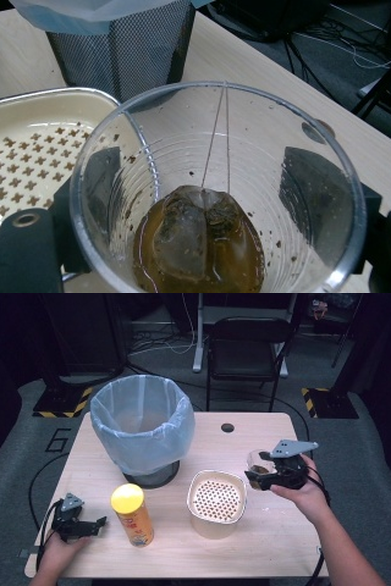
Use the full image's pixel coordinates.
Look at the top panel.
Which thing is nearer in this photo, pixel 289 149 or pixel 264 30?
pixel 289 149

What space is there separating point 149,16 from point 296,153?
0.24 meters

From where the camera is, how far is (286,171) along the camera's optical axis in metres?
0.12

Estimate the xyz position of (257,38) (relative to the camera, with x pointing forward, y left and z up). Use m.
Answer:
(1.777, -0.404, 0.714)

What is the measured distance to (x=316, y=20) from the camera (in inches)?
80.98

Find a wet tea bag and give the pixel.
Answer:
(197, 227)

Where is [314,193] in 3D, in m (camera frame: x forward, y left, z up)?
(0.094, -0.041, -0.016)

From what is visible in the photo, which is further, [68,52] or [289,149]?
[68,52]

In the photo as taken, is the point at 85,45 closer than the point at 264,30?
Yes

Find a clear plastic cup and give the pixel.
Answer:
(213,188)

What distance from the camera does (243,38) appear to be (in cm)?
175.9

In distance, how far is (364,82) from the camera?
169.0 centimetres

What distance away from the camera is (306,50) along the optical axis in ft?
5.98

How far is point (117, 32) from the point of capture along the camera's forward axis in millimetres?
270

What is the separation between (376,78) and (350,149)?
166.8 cm

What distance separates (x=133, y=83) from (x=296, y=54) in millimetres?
1678

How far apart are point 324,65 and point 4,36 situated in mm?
1774

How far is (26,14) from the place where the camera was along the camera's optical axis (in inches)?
9.89

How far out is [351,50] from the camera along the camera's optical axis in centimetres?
191.1
